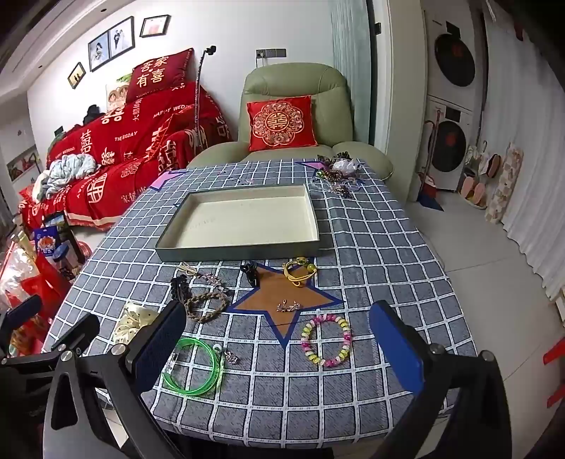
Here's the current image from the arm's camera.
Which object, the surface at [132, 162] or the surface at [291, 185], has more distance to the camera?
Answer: surface at [132, 162]
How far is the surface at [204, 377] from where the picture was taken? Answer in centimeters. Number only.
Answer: 21.5
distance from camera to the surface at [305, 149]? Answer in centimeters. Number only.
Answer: 111.9
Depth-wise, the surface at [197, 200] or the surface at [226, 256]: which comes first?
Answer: surface at [226, 256]
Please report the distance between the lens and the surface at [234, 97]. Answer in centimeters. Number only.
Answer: 159.9
